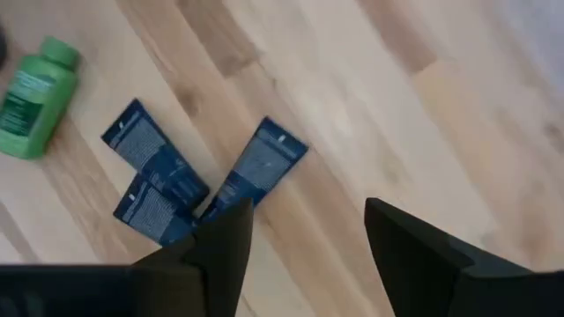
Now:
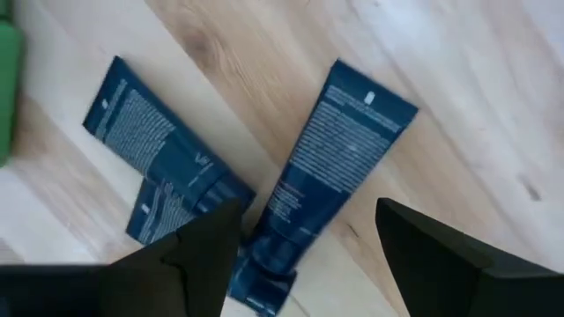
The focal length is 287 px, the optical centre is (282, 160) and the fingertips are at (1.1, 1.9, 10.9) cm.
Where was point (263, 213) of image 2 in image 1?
[212, 198]
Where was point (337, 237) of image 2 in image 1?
[258, 223]
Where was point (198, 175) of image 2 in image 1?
[176, 170]
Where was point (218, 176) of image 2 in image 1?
[186, 174]
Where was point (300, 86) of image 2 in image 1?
[243, 128]
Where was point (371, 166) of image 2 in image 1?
[280, 176]
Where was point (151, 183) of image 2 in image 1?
[142, 176]
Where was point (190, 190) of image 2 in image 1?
[169, 179]
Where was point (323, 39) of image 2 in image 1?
[259, 104]
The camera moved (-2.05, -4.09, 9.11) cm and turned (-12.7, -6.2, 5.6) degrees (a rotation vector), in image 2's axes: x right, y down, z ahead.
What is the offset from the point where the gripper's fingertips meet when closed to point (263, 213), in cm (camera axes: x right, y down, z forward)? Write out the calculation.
Match in image 1: (212, 198)
Lens distortion: small
Corrected for the turn = (212, 198) rotated by (12.7, 6.2, -5.6) degrees = (245, 139)
Disparity in y = 139 - 213 = -74 px
Pixels from centre = 139 - 160 = -21 px
Depth = (focal length * move down - pixels from centre * move ahead) / disparity = (287 * (-4.09) - (-21) * 9.11) / (-74) = (-1173.83 - (-191.31)) / (-74) = -982.52 / (-74) = 13.3 cm
Right of the camera = (x - centre x) * depth / focal length = (263 - 282) * 13.3 / 287 = -0.9 cm
Down from the camera = (y - centre y) * depth / focal length = (213 - 160) * 13.3 / 287 = 2.5 cm
Offset = (right, down, depth) - fingertips = (-0.9, 2.5, 13.3) - (1.1, 1.9, 10.9) = (-2.0, 0.6, 2.4) cm
Would closing now pinch that exact spot? no
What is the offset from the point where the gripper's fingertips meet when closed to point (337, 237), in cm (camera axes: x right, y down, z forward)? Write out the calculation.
Match in image 1: (258, 223)
Lens distortion: small
Corrected for the turn = (258, 223) rotated by (12.7, 6.2, -5.6) degrees = (292, 159)
Disparity in y = 159 - 237 = -78 px
Pixels from centre = 159 - 160 = -1 px
Depth = (focal length * move down - pixels from centre * move ahead) / disparity = (287 * (-4.09) - (-1) * 9.11) / (-78) = (-1173.83 - (-9.11)) / (-78) = -1164.72 / (-78) = 14.9 cm
Right of the camera = (x - centre x) * depth / focal length = (337 - 282) * 14.9 / 287 = 2.9 cm
Down from the camera = (y - centre y) * depth / focal length = (237 - 160) * 14.9 / 287 = 4.0 cm
Offset = (right, down, depth) - fingertips = (2.9, 4.0, 14.9) - (1.1, 1.9, 10.9) = (1.8, 2.1, 4.0) cm
Would closing now pinch that exact spot? no
